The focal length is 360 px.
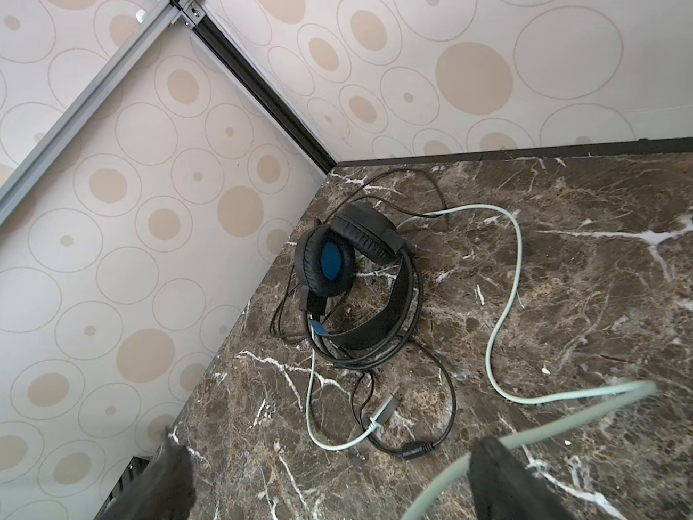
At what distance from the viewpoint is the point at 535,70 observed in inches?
16.48

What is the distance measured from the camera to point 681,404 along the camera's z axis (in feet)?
0.879

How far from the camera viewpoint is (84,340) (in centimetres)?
64.0

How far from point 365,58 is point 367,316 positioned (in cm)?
36.4

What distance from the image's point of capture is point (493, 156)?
1.708 ft

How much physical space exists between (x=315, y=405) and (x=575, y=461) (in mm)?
299

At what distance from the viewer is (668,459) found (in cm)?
25.8

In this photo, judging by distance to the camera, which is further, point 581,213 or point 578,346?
point 581,213

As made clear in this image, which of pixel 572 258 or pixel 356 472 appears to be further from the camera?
pixel 356 472

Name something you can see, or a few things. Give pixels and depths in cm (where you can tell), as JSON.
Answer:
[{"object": "thin black cord", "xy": [454, 403]}, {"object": "pale cord", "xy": [566, 422]}, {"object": "black headset", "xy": [355, 268], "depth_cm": 58.2}]

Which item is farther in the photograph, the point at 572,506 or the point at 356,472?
the point at 356,472

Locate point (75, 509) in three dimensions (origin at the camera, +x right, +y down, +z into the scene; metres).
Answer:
(-0.520, 0.447, 0.676)

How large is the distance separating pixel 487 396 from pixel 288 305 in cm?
38.4

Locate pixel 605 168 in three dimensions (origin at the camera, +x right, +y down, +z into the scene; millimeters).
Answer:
(281, -93, 398)

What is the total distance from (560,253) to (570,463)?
7.32 inches

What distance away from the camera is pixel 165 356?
2.404 ft

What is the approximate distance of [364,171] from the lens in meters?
0.722

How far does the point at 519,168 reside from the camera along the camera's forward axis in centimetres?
47.3
